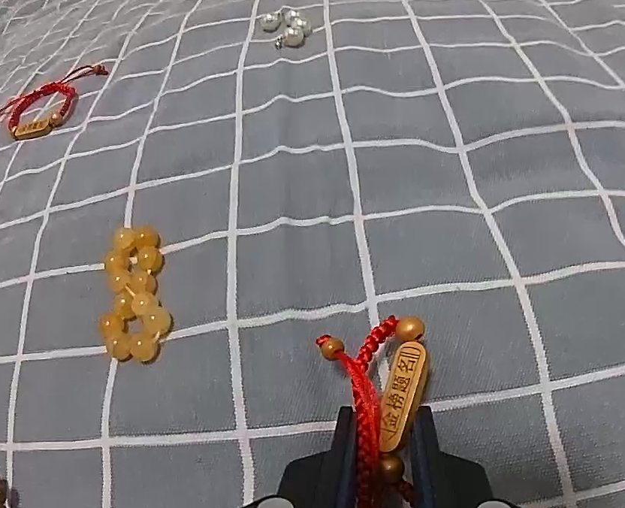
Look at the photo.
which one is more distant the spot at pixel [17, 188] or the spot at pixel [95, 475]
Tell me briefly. The spot at pixel [17, 188] sits farther back.
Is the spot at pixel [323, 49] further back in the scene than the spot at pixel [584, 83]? yep
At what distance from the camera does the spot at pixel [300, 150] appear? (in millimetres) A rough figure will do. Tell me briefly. Close to 191 mm.
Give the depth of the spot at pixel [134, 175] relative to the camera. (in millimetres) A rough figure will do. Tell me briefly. 203 mm or so.
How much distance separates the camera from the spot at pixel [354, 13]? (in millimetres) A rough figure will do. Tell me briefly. Estimated at 259 mm.
